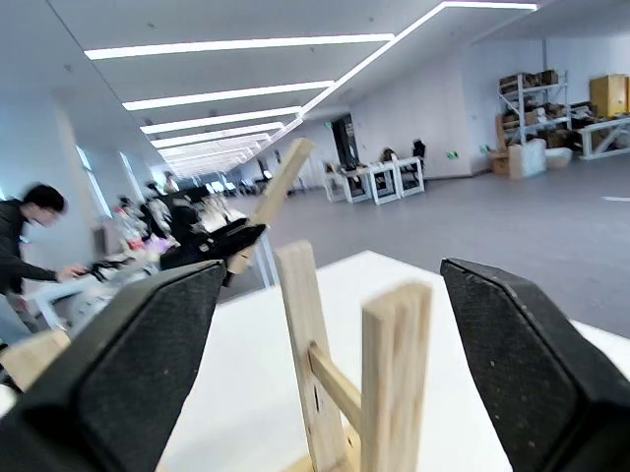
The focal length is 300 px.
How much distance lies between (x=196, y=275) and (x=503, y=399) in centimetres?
8.2

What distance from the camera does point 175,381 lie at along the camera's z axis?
71 mm

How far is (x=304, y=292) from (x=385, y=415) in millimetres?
100

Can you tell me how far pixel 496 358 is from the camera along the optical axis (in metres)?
0.070

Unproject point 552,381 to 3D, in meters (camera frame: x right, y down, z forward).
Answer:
(0.041, 0.024, 0.054)

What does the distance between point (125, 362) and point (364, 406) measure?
12.6 cm

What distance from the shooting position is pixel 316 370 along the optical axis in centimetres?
21.8

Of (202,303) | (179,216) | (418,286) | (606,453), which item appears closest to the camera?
(606,453)

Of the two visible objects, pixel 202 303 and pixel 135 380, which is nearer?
pixel 135 380

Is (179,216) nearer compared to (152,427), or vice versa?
(152,427)

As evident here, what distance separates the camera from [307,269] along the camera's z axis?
0.730ft

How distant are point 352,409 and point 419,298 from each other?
0.085m

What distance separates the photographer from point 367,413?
15.1cm

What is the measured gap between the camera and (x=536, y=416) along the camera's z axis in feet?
0.192

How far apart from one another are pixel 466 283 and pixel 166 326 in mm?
78

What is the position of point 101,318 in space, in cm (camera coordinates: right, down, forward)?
(-4.6, 1.4, 6.1)

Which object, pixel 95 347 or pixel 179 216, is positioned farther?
pixel 179 216

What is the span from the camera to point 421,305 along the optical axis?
0.454 feet

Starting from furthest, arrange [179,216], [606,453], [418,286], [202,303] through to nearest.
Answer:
[179,216], [418,286], [202,303], [606,453]

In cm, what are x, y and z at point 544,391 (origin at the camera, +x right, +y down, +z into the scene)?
(4.1, 2.7, 5.6)

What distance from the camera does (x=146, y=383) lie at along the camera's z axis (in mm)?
61

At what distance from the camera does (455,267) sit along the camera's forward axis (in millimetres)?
92
